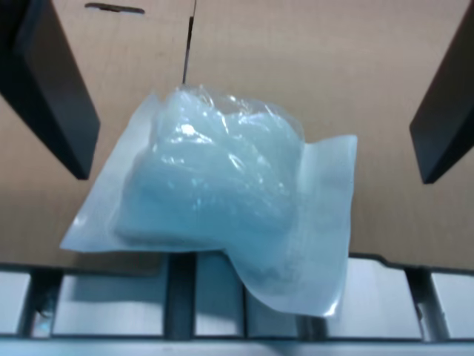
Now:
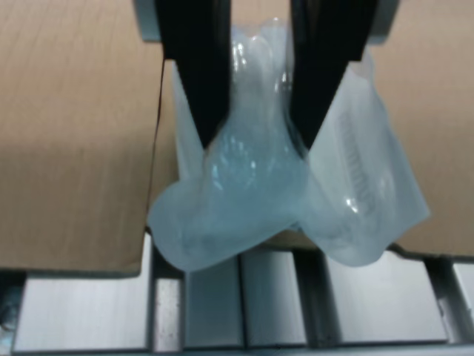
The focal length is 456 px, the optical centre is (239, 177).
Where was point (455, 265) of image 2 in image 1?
[432, 274]
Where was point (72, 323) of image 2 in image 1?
[101, 313]
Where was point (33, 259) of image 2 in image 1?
[69, 259]
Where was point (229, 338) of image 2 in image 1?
[232, 329]
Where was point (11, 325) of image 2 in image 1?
[48, 313]
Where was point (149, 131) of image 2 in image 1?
hidden
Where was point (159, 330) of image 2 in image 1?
[173, 321]
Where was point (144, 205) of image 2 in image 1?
hidden
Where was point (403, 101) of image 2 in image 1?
[394, 127]
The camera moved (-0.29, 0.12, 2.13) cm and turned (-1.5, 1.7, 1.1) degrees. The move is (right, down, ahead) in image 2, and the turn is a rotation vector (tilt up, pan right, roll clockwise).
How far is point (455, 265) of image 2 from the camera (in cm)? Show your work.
Match in image 1: (432, 274)
Lens distortion: small
Corrected for the turn = (432, 274) rotated by (1.5, -1.7, -1.1) degrees = (417, 257)
Parallax in x = 417 - 455 = -38 px
Pixels from centre = 417 - 239 = 178 px
Depth = (focal length * move right - pixels from centre * move ahead) / parallax = (456 * (-0.29) - 178 * 2.13) / (-38) = (-132.24 - 379.14) / (-38) = -511.38 / (-38) = 13.5 cm
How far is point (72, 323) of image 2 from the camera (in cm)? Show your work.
Match in image 1: (101, 313)
Lens distortion: small
Corrected for the turn = (101, 313) rotated by (1.5, -1.7, -1.1) degrees = (90, 304)
Parallax in y = 304 - 323 = -19 px
Pixels from centre = 304 - 177 = 127 px
Depth = (focal length * move down - pixels from centre * move ahead) / parallax = (456 * 0.12 - 127 * 2.13) / (-19) = (54.72 - 270.51) / (-19) = -215.79 / (-19) = 11.4 cm
